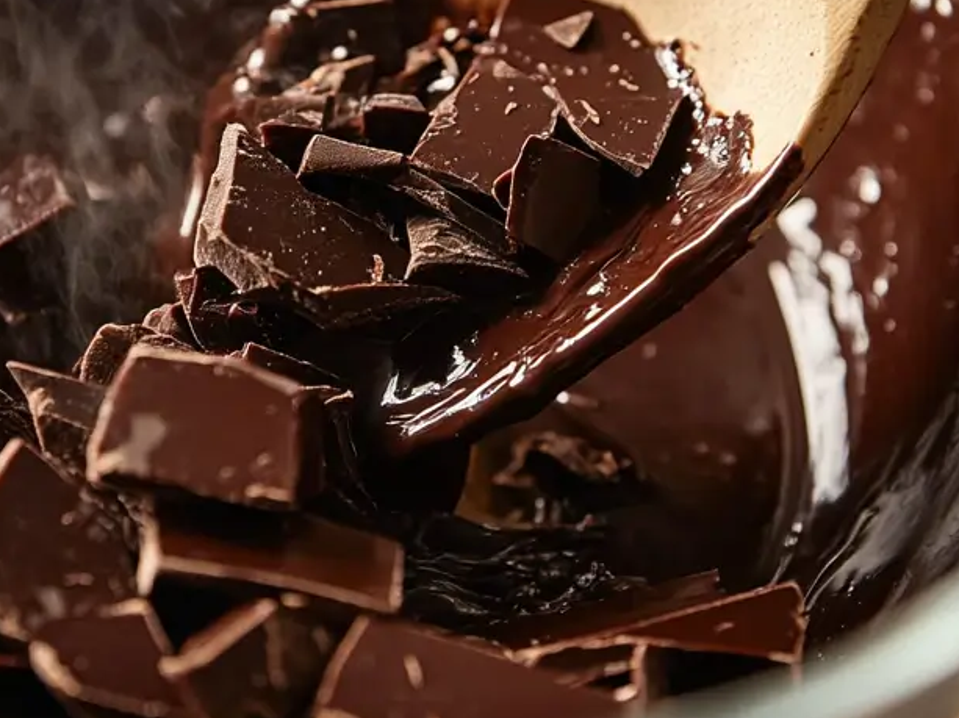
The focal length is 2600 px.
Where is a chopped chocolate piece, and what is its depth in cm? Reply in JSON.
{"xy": [443, 693], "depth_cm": 28.2}
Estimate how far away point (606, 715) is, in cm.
28.5
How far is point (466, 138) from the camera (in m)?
0.36
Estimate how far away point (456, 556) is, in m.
0.36
